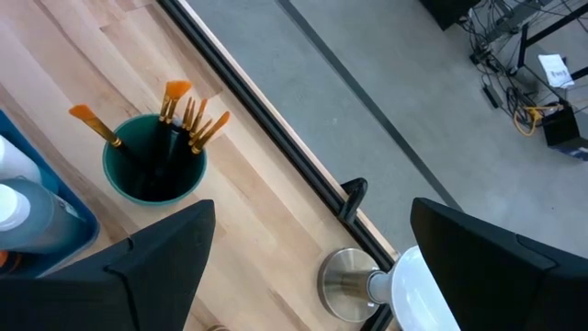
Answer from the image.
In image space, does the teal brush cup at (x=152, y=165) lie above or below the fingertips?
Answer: above
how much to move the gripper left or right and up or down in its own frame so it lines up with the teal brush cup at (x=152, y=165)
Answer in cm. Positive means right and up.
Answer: (-16.0, -5.9)
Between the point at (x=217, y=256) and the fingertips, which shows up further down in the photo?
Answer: the point at (x=217, y=256)
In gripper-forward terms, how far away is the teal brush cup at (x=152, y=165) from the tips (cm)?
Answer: 20.1
